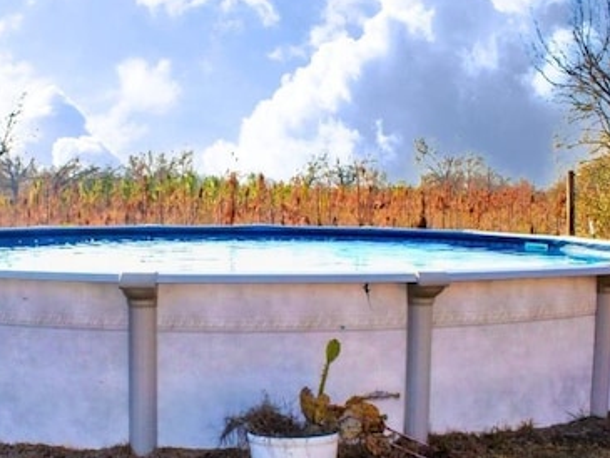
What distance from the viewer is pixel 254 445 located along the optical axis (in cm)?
355

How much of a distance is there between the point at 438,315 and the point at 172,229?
24.2 feet

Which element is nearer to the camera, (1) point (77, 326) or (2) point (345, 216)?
(1) point (77, 326)

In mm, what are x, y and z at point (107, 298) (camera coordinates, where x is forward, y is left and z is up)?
(4093, 955, -335)

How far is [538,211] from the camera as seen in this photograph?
1382 centimetres

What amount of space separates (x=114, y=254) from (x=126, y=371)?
478 centimetres

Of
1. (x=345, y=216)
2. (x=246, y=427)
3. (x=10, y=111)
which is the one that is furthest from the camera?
(x=10, y=111)

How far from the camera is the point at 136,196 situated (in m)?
13.7

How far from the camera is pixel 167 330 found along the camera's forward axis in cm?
410

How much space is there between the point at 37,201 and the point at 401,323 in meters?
10.7

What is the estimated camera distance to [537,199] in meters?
14.6

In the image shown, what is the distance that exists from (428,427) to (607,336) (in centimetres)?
135

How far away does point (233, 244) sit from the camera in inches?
417

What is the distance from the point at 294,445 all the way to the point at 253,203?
9.97 m

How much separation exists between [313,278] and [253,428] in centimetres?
86

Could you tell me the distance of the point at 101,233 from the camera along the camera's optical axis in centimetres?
1131

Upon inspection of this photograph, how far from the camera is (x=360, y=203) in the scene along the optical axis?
13.6m

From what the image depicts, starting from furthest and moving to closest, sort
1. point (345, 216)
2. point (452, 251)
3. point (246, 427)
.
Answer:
point (345, 216) > point (452, 251) > point (246, 427)

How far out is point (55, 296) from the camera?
4142mm

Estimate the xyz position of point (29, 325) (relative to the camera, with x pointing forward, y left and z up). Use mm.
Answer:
(4179, 1376, -478)

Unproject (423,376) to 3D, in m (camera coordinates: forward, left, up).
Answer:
(4.39, -0.60, -0.75)

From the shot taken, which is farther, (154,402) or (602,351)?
(602,351)

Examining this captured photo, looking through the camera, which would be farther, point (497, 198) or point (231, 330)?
point (497, 198)
